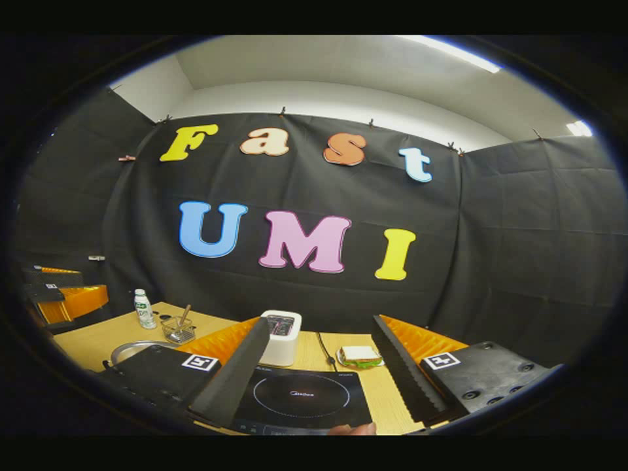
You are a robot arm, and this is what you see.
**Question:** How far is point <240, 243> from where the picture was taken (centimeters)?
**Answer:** About 86.7 centimeters

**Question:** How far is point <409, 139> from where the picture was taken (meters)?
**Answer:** About 0.872 meters

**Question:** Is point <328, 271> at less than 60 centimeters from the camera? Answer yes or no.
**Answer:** No

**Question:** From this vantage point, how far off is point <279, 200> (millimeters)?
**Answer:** About 870 millimeters

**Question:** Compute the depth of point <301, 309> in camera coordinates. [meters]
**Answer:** About 0.837 meters

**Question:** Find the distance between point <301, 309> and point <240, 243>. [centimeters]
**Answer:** About 43.8 centimeters

